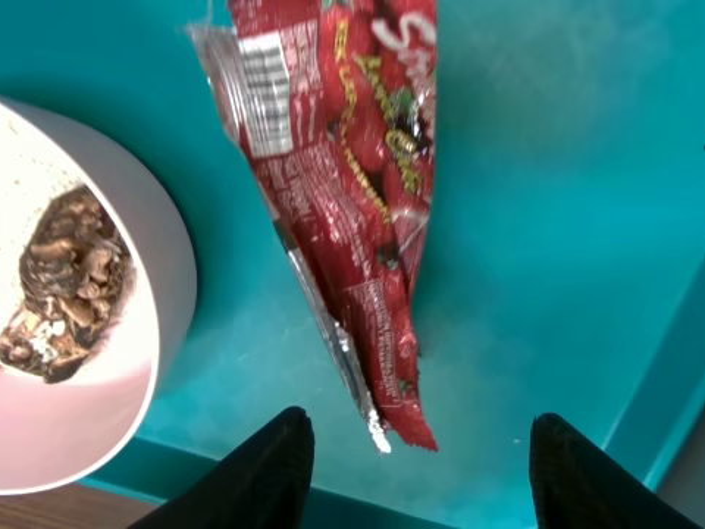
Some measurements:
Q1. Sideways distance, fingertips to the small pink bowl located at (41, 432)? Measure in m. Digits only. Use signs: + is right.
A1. -0.12

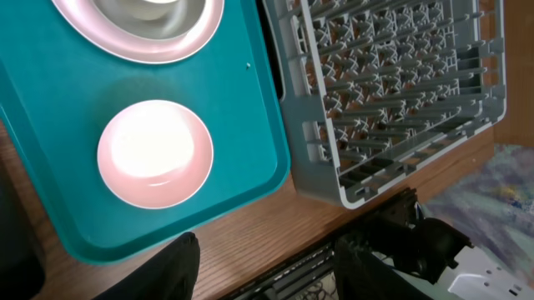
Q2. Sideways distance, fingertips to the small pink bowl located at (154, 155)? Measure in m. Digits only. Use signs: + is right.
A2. -0.14

